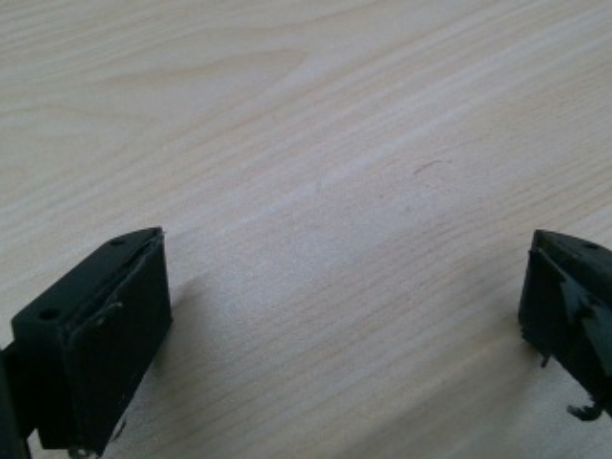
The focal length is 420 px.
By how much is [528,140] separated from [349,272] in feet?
0.227

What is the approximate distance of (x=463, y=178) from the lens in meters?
0.116

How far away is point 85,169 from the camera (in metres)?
0.118

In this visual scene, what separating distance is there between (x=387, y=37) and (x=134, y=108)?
88 mm

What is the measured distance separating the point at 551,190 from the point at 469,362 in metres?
0.055

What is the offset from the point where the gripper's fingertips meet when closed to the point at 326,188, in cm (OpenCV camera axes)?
(-0.5, -1.8, 0.2)

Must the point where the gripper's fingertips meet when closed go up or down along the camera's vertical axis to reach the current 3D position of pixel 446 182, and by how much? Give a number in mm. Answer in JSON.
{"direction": "up", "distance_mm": 19}

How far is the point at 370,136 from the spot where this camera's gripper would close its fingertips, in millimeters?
37

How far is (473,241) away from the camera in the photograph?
0.107m

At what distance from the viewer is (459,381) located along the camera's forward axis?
3.59 inches

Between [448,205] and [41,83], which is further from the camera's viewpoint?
[41,83]

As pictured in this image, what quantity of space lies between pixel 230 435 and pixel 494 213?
0.085 meters

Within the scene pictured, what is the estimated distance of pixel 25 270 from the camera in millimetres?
104

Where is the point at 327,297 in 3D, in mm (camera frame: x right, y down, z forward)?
(5, 16, 100)

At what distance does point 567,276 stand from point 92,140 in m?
0.126

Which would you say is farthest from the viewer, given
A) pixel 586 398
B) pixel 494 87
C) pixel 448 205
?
pixel 494 87

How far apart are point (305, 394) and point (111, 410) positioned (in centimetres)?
3.9

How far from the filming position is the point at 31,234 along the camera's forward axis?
10.9 cm

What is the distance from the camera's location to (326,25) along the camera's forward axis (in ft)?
0.480

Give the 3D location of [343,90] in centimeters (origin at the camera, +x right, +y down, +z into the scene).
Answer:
(1.2, -4.4, 13.2)

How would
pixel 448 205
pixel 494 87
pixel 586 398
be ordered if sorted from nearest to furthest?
pixel 586 398 < pixel 448 205 < pixel 494 87

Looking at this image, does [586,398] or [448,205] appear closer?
[586,398]

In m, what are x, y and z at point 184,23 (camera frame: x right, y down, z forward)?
(-0.043, -0.074, 0.147)

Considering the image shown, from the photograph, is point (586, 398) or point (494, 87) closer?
point (586, 398)

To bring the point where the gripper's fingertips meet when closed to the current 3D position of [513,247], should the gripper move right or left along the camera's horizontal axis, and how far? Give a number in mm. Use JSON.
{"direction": "right", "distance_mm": 43}

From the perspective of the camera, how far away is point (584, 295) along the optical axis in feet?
0.230

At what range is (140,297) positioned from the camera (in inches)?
2.99
